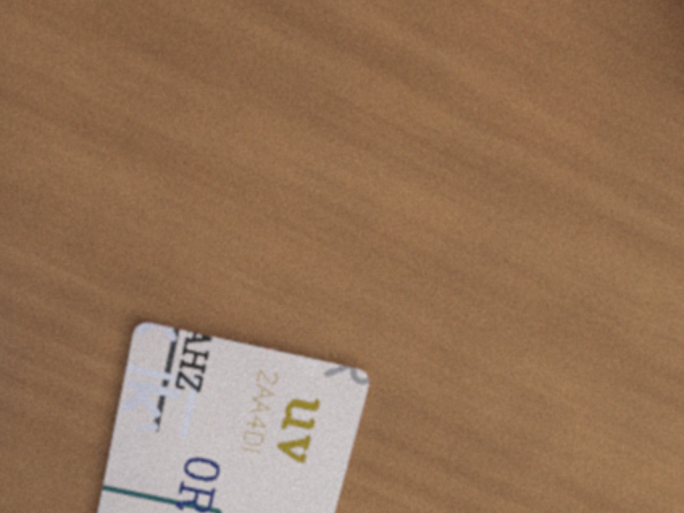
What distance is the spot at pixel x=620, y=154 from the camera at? 163 millimetres
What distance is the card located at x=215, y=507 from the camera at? 165 millimetres
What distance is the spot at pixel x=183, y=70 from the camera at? 151 millimetres
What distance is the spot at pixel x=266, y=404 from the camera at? 163 millimetres
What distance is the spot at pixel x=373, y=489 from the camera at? 169 millimetres
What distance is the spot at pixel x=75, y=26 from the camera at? 148 millimetres
